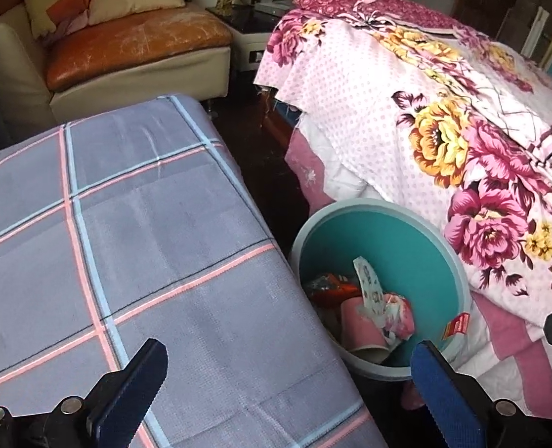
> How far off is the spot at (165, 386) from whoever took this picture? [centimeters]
Looks like 18.4 cm.
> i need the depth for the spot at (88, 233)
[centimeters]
Roughly 25.2 cm from the viewpoint.
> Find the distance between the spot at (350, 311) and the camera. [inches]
Roughly 15.4 in from the viewpoint.
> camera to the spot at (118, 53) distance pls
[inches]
Its depth is about 29.5 in.
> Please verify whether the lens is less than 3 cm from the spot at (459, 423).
nope
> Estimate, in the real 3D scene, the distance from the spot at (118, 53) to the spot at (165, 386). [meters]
Just about 0.960 m.
